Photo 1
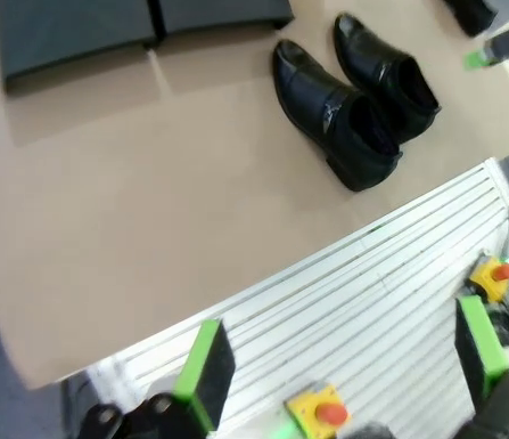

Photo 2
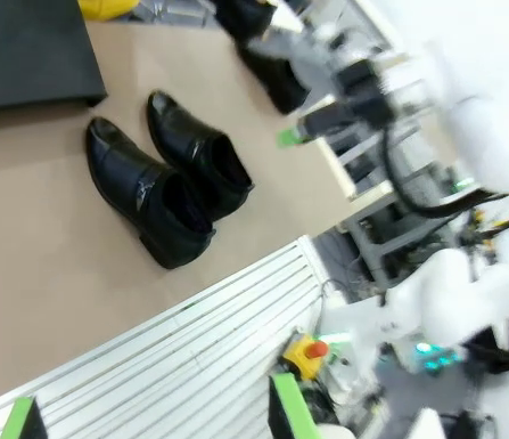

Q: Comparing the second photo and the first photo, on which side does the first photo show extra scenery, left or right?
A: left
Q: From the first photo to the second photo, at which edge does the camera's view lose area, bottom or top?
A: bottom
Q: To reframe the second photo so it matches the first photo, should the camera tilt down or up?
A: down
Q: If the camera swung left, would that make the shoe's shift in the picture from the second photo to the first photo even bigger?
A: yes
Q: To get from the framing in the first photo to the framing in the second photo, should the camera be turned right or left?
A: right
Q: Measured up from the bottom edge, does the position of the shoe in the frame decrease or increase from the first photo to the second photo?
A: decrease
